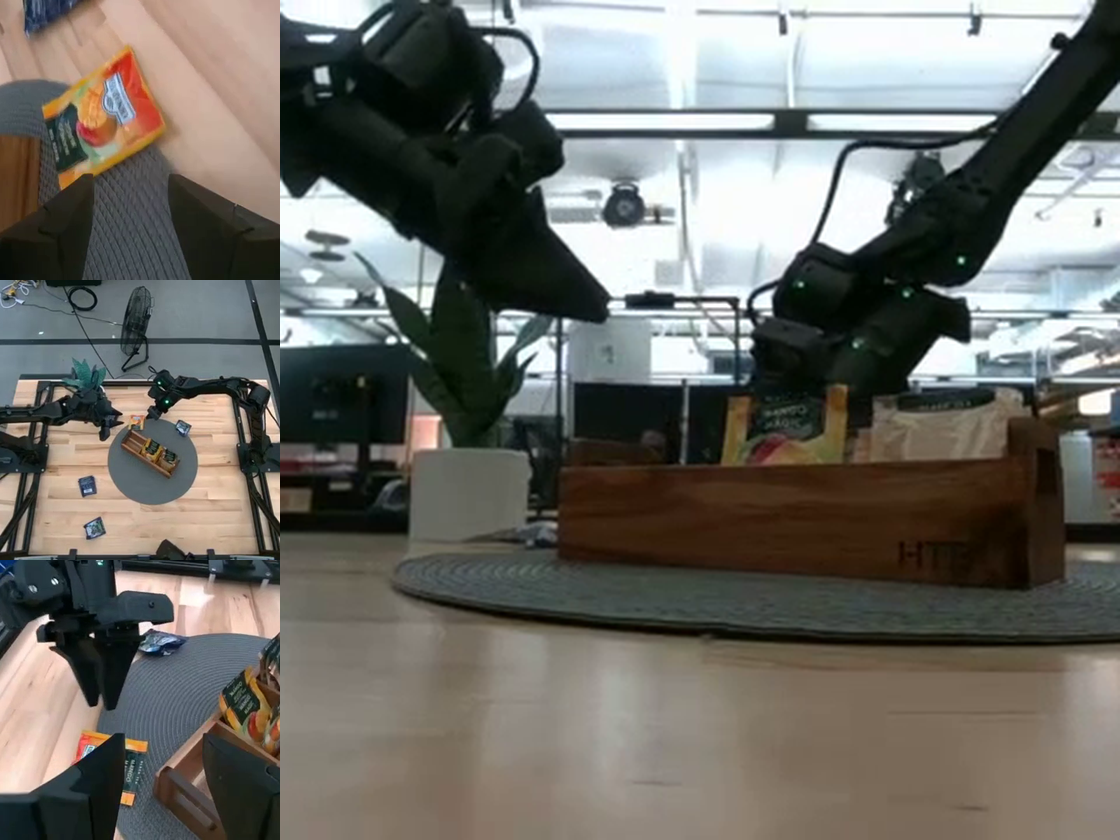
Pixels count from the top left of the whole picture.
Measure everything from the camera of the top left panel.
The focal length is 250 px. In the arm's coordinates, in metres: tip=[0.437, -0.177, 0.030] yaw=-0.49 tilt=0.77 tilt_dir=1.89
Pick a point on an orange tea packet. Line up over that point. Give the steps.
Orange tea packet: at (101, 117)
Going straight down, the gripper lands at: (162, 183)
Error right in the picture ≈ -0.034 m
Error up in the picture ≈ 0.038 m
Picture right, in the arm's axes = (cos(yaw), sin(yaw)) = (cos(-0.49), sin(-0.49)) = (0.882, -0.471)
Picture up, in the arm's axes = (-sin(yaw), cos(yaw)) = (0.471, 0.882)
Move = error right × picture right + error up × picture up = -0.034 × (0.882, -0.471) + 0.038 × (0.471, 0.882) = (-0.012, 0.050) m
New position = tip + move = (0.437, -0.177) + (-0.012, 0.050) = (0.425, -0.127) m
Length of the move = √((-0.012)² + 0.050²) = 0.051 m
Lined up already (within 0.02 m)? 0.051 ≥ 0.02, so no
